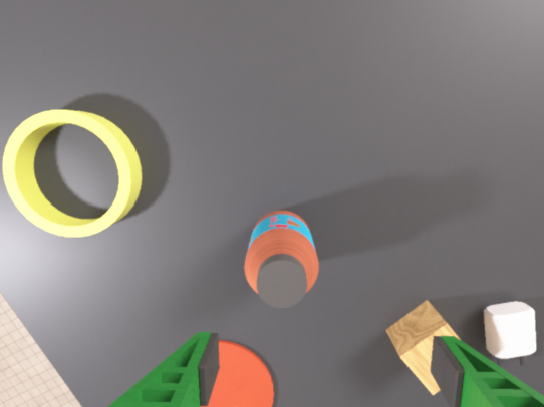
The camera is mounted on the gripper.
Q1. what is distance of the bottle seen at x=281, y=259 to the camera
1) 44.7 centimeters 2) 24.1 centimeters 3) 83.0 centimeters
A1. 2

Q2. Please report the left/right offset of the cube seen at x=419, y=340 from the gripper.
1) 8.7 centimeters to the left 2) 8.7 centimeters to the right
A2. 2

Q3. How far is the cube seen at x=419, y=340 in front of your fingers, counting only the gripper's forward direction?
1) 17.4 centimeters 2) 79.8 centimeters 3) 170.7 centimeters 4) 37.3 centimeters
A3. 1

